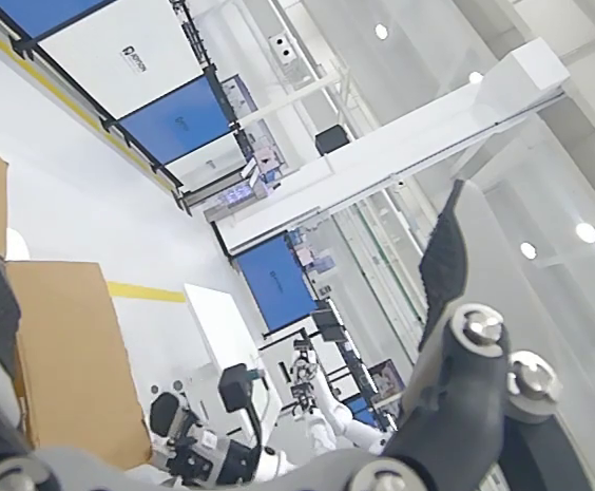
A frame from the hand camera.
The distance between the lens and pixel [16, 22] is 2.7 metres.
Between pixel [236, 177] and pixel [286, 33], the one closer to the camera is pixel [236, 177].
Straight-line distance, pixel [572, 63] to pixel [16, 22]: 5.2 metres.
